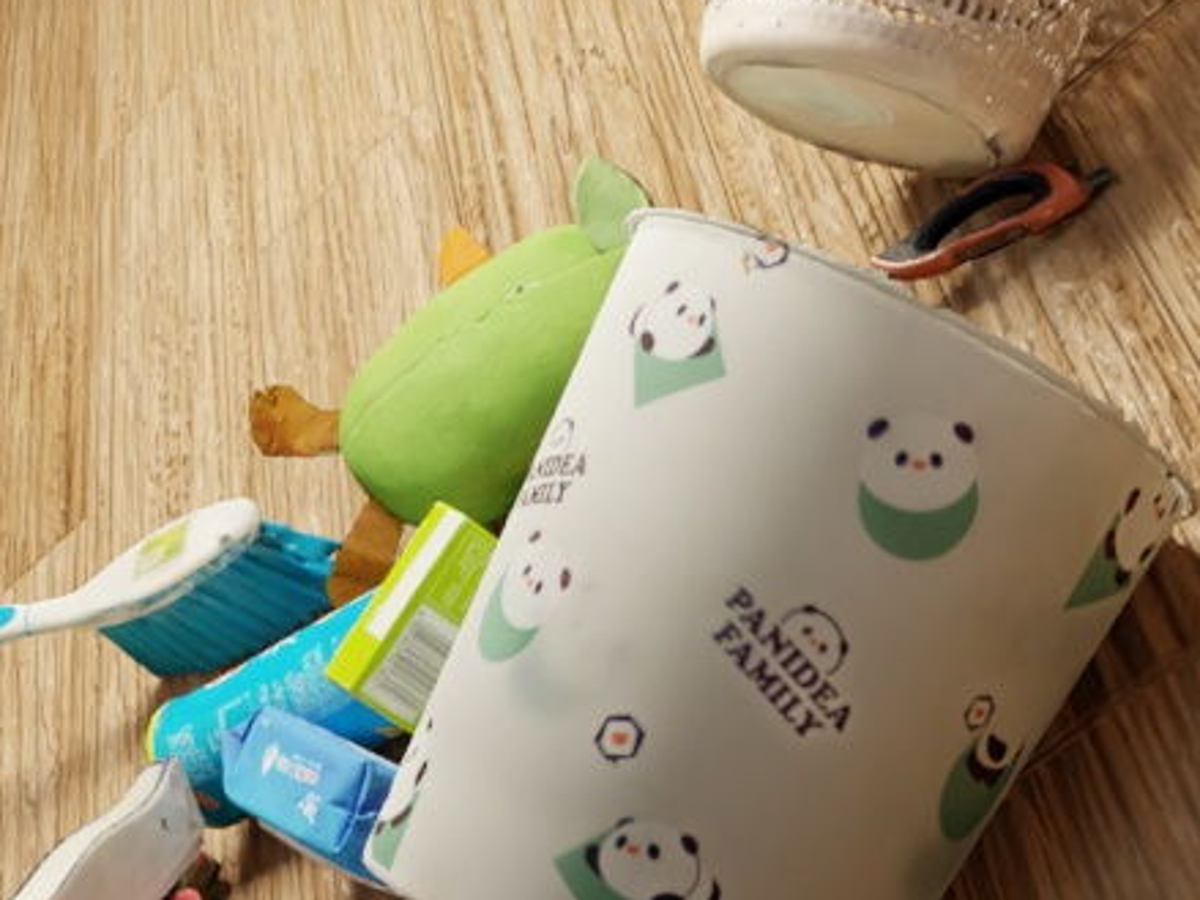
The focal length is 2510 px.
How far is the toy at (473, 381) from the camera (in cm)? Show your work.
Endpoints: (276, 458), (625, 172)
Real size ≈ 22.4 cm
Apparent size = sqrt((625 - 276)^2 + (458 - 172)^2) = 451 px
Distance from the camera = focal length * real size / apparent size = 2510 * 22.4 / 451 = 124.7 cm
